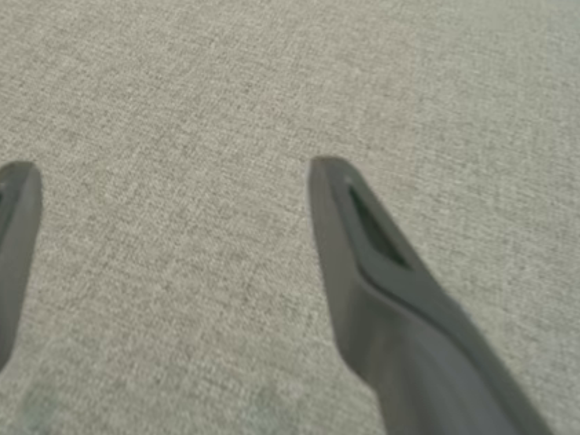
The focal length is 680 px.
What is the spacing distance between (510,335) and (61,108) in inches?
5.15

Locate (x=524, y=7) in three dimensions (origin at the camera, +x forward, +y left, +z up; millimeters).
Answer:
(296, -96, 88)

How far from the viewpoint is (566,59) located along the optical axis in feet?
0.880

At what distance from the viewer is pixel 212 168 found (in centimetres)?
18.7

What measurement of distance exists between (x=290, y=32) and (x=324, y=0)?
0.031m

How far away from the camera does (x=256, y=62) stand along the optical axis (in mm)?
226

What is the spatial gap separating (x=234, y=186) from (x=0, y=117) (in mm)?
71

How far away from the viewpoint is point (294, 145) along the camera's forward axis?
0.656 ft

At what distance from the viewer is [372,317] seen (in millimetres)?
91

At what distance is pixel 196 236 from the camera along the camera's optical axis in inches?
6.69

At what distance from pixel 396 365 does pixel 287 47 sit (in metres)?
0.168

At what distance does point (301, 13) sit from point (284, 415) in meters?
0.158

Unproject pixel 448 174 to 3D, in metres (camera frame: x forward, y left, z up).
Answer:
(0.206, -0.044, 0.013)

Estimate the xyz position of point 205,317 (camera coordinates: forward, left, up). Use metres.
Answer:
(0.156, 0.019, -0.022)

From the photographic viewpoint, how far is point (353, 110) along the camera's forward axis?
0.217m

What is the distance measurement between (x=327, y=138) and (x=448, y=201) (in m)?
0.037

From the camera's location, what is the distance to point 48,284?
5.96 inches

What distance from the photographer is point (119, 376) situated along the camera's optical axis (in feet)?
0.466
